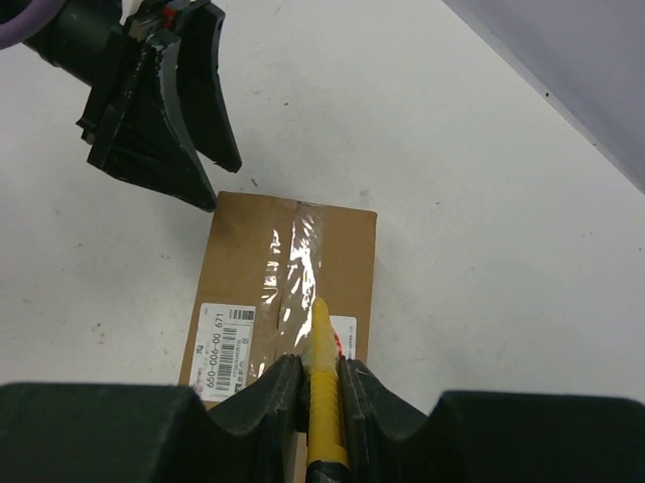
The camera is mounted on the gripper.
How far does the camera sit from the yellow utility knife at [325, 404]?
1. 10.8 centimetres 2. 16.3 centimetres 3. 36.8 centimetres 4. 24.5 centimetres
1
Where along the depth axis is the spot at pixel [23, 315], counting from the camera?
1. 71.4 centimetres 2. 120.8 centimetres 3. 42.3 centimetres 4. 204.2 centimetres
3
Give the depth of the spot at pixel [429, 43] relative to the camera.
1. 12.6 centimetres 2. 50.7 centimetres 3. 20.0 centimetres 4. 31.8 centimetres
2
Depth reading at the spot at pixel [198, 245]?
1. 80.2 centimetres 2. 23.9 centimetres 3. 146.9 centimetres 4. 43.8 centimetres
4
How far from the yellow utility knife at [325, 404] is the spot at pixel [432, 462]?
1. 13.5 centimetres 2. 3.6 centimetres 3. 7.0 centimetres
3
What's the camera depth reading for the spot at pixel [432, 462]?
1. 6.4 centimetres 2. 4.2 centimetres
2
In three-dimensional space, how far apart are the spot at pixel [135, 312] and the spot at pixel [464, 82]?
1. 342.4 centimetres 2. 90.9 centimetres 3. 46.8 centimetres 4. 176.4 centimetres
3
